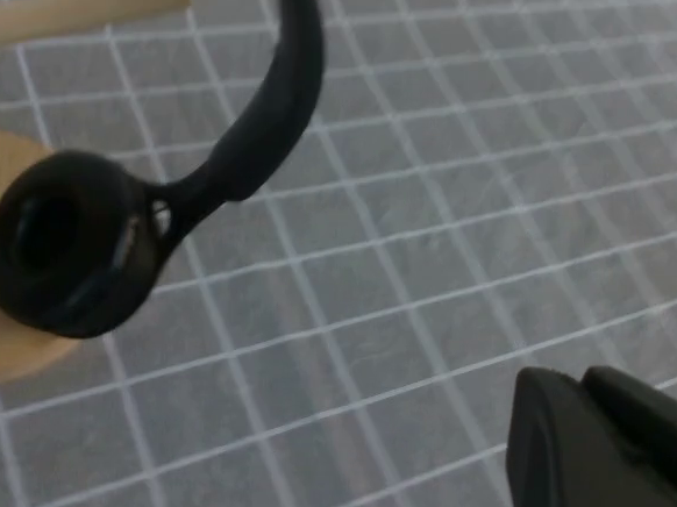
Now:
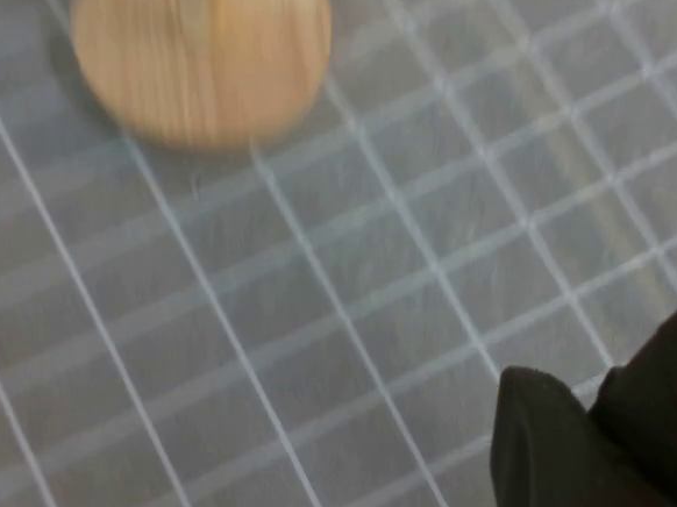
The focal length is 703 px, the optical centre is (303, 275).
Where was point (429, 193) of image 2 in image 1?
[192, 465]
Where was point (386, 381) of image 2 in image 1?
out of view
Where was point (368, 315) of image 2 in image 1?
out of view
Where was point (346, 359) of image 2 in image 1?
out of view
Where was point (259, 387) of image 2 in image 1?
out of view
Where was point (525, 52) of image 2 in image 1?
[318, 327]
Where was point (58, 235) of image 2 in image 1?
out of view
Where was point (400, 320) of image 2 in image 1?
out of view
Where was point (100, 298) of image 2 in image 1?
out of view
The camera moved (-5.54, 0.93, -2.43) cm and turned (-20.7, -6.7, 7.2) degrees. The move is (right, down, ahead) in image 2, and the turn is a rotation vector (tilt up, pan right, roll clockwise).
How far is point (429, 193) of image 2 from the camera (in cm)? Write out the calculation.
Same point in image 1: (192, 465)
Lens distortion: small
With the camera's turn undone = (192, 465) rotated by (20.7, 6.7, -7.2) degrees = (286, 213)
Parallax in x = 286 - 429 = -143 px
Pixels from centre = 286 - 303 = -17 px
Depth = (focal length * move right - pixels from centre * move ahead) / parallax = (703 * (-5.54) - (-17) * (-2.43)) / (-143) = (-3894.62 - 41.31) / (-143) = -3935.93 / (-143) = 27.5 cm
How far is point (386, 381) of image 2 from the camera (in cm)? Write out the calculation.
Same point in image 1: out of view, so can't triangulate
Estimated depth: about 26.3 cm
